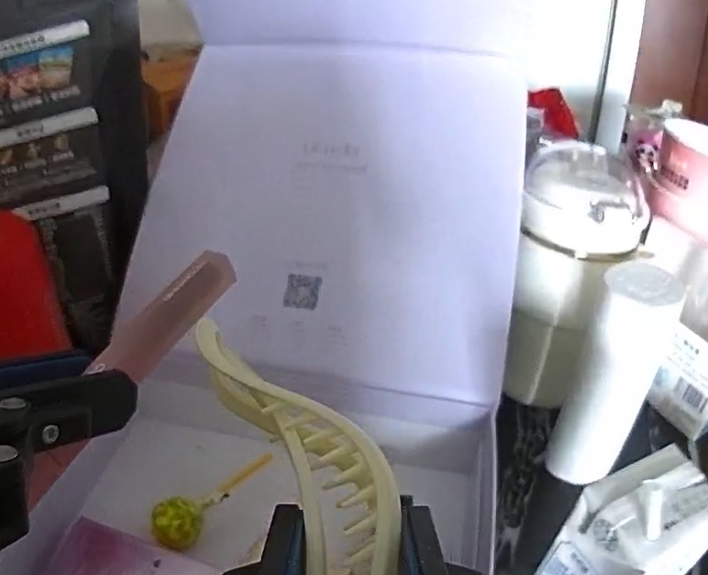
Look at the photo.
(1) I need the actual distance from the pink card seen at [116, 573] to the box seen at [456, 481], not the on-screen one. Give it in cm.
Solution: 18.9 centimeters.
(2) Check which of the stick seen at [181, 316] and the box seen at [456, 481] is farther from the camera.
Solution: The box.
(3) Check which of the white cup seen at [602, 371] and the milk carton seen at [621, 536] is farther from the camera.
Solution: The white cup.
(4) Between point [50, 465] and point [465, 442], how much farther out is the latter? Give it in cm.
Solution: 15.0 centimeters.
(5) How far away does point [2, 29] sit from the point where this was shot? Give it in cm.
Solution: 26.3 centimeters.
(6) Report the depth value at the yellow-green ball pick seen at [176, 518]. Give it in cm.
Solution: 25.1 centimeters.
